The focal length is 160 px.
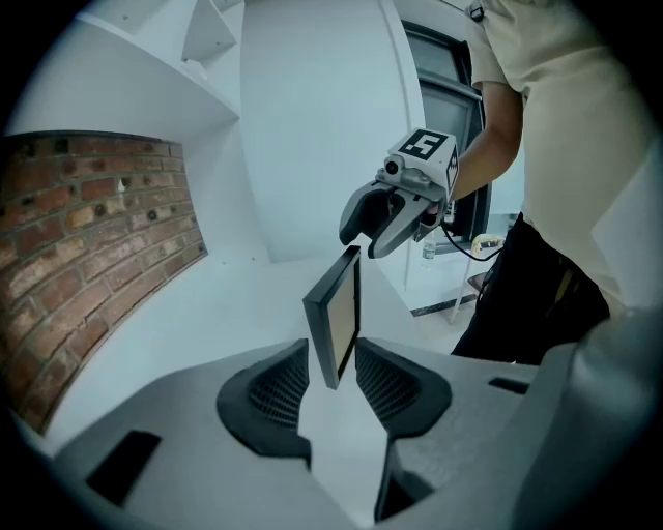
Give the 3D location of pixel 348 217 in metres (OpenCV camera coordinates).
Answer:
(0.019, -0.059, 0.198)

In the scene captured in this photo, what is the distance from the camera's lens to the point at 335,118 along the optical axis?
23.54 inches

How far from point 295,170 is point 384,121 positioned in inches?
20.80

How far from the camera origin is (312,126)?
60.7 centimetres

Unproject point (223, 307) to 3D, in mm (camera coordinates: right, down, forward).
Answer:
(-277, 114, 337)

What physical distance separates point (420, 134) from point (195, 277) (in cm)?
66.9

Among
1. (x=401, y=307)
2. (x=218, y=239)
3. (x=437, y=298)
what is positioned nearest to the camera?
(x=401, y=307)

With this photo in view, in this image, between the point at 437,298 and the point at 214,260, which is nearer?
the point at 214,260

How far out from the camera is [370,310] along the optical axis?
312 millimetres

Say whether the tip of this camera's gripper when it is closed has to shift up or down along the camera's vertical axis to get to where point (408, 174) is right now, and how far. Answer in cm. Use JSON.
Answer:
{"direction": "up", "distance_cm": 16.8}

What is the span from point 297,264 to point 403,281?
0.807 meters

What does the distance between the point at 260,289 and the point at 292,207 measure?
1.646 ft

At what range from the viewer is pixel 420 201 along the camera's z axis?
16.7 centimetres

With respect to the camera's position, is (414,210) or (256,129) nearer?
(414,210)

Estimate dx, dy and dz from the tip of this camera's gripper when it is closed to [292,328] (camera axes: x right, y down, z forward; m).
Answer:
(-0.086, 0.073, 0.171)

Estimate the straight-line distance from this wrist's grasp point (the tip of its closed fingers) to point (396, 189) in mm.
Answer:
190

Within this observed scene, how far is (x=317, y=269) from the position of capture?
19.77 inches

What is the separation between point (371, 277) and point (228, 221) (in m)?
0.508

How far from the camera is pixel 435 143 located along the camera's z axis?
0.477ft

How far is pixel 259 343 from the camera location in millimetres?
247

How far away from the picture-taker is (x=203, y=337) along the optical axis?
0.248 metres

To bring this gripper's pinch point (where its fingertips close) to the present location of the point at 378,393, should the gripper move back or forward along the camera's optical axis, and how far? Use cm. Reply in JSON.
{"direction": "back", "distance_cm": 3.6}

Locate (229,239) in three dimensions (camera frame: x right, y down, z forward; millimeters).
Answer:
(-377, -84, 502)

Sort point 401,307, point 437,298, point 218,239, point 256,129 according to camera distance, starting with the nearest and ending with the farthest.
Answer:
1. point 401,307
2. point 218,239
3. point 256,129
4. point 437,298

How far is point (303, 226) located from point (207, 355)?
700 millimetres

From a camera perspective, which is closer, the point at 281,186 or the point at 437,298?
the point at 281,186

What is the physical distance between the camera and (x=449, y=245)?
4.317 feet
